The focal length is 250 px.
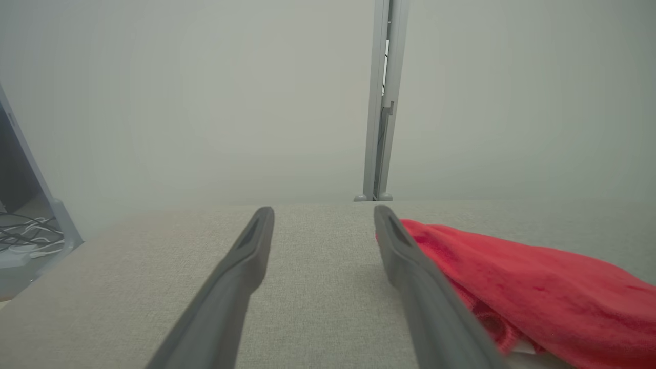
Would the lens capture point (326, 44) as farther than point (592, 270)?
Yes

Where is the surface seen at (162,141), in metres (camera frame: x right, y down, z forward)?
(-0.445, -0.103, 0.674)

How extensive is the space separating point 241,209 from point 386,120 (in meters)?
0.442

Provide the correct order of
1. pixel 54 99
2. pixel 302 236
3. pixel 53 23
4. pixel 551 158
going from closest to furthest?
pixel 302 236 < pixel 53 23 < pixel 54 99 < pixel 551 158

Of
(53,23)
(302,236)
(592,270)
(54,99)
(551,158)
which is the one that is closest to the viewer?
(592,270)

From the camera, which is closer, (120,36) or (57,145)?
(120,36)

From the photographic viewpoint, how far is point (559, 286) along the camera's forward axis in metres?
0.172

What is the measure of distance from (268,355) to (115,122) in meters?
0.739

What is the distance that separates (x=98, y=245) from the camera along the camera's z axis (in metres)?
0.353

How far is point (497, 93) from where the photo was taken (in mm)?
644

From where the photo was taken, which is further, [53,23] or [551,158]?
[551,158]

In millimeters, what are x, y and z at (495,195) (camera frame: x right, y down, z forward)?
(512, 46, 768)

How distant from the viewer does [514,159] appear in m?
0.721

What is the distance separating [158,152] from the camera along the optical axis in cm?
68.6

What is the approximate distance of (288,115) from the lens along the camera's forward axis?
0.654 m

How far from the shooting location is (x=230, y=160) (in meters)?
0.701

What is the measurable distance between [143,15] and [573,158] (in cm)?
119.1

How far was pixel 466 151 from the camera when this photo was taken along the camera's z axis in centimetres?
71.3

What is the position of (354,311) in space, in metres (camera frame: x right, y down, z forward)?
(0.025, 0.123, 0.236)

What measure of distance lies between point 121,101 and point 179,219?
0.442 m

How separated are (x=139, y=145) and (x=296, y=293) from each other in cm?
67.1

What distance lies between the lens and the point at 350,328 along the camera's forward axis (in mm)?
221

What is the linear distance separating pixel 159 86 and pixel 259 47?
10.55 inches
